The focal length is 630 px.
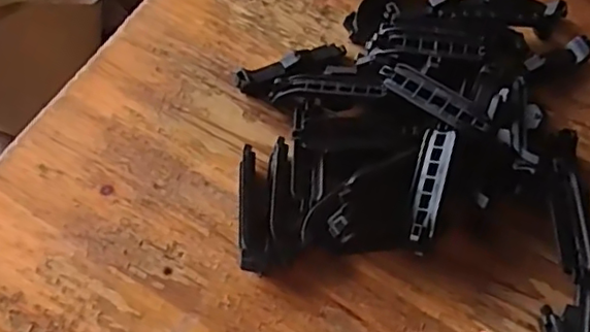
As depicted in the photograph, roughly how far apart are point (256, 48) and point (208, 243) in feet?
0.446

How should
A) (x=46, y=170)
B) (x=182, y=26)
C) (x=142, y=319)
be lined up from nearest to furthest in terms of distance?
(x=142, y=319) < (x=46, y=170) < (x=182, y=26)

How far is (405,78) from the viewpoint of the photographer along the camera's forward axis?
371mm

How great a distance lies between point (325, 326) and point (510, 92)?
17.9 cm

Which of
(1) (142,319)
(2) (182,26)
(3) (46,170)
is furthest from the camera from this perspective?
(2) (182,26)

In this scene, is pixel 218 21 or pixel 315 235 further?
pixel 218 21

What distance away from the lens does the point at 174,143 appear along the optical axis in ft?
1.246

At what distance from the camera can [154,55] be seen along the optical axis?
40.3cm

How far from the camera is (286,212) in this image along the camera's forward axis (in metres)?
0.346

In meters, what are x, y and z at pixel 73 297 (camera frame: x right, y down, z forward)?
(-0.119, 0.071, 0.337)

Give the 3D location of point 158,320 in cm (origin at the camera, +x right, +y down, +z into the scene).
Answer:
(-7.2, 8.2, 33.3)

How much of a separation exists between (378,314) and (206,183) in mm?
123

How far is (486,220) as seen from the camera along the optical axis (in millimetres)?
359

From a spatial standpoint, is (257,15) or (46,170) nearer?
(46,170)

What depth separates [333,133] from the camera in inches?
14.45

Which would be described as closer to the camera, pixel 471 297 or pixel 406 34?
pixel 471 297

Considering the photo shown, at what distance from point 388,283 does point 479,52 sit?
0.501ft

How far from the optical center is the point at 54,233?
0.352 m

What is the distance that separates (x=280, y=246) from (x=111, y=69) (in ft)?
0.528

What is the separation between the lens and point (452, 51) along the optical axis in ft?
1.267

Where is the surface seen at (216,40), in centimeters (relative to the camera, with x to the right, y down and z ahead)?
(-5.2, -8.2, 41.1)

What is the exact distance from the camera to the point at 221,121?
388mm

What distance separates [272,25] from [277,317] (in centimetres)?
19.4
